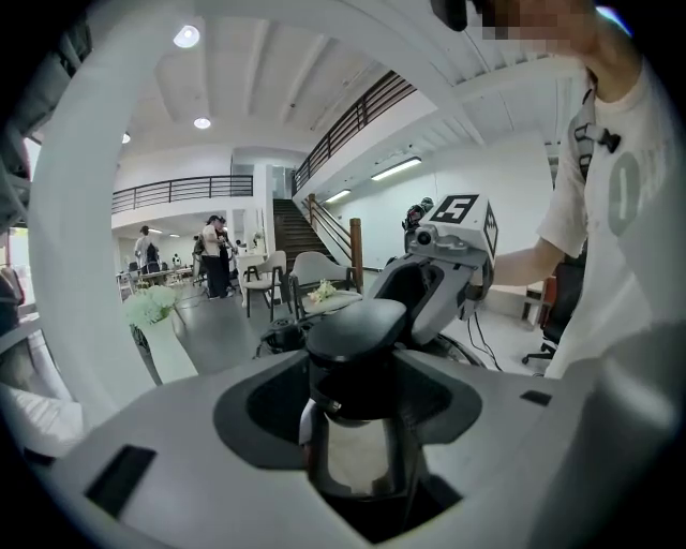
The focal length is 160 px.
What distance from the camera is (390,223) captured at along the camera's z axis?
3.656m

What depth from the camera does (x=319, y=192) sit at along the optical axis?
4.323m

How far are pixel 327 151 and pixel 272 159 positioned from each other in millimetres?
2934

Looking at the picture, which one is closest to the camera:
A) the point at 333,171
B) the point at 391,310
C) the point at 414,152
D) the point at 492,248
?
the point at 391,310

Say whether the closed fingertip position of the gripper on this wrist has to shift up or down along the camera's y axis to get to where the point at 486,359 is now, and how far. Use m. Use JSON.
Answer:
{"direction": "down", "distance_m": 0.757}

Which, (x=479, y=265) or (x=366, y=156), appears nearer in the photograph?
(x=479, y=265)

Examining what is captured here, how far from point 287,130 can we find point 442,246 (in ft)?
23.919

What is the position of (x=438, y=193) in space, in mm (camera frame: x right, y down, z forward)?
(1705, -1478, 2597)

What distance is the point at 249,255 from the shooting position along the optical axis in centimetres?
206.4

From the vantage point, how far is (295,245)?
11.772 ft

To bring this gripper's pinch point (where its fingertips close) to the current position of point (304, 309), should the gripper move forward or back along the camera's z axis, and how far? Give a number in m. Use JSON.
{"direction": "forward", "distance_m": 0.871}

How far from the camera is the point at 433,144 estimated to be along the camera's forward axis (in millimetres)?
2220

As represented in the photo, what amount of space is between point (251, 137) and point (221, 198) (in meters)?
2.412

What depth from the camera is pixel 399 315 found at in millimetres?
117

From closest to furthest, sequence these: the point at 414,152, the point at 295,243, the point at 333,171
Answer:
the point at 414,152 → the point at 333,171 → the point at 295,243

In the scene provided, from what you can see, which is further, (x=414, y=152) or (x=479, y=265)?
(x=414, y=152)

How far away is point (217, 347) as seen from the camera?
1.223 m

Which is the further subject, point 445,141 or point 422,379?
point 445,141

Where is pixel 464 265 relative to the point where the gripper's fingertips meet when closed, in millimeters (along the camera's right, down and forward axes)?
(115, -61, 38)

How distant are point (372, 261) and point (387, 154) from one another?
2.620 m

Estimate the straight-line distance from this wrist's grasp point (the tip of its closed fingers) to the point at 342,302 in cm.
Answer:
96.4

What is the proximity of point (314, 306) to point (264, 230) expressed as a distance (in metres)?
1.763

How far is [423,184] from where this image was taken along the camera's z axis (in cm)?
279.6

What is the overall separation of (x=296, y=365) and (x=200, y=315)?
281.4 centimetres

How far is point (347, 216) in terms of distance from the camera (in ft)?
16.068

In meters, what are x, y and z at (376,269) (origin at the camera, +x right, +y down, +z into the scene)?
(0.811, -0.092, 4.349)

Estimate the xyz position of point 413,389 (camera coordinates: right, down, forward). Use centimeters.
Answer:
(3.3, 5.8, 6.7)
